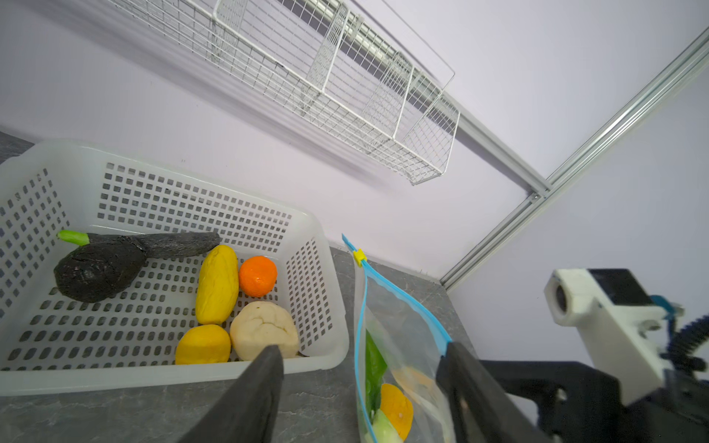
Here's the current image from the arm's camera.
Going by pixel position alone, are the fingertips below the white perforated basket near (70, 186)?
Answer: yes
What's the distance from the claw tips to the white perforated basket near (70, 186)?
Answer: 0.407 meters
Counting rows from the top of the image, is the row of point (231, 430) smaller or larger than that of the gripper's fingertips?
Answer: larger
